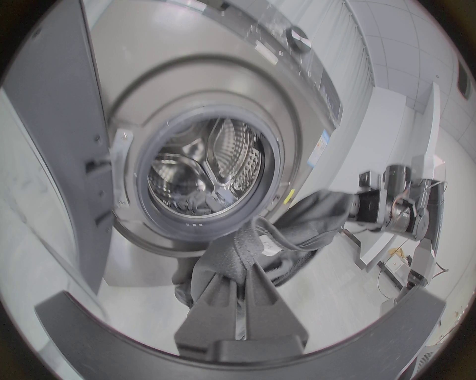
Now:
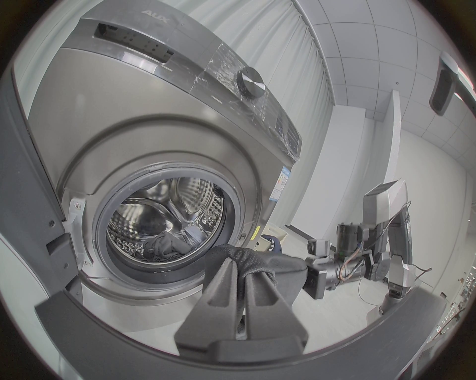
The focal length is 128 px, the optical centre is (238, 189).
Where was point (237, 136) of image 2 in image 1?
[285, 87]
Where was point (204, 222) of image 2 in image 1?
[235, 186]
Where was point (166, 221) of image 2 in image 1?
[200, 182]
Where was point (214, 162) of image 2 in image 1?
[261, 109]
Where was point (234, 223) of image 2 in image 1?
[272, 179]
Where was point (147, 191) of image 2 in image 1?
[184, 150]
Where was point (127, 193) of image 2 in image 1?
[177, 125]
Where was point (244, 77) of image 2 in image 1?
[292, 32]
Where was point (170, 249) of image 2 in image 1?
[203, 204]
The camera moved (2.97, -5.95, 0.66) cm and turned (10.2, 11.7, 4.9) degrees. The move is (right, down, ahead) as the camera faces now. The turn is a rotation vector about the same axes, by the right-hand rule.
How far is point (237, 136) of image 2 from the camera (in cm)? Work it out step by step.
Match in image 1: (285, 87)
Lens distortion: too large to triangulate
Depth by eye ≈ 22.5 cm
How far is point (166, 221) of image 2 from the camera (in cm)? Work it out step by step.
Match in image 1: (200, 182)
Lens distortion: too large to triangulate
Depth by eye ≈ 53.2 cm
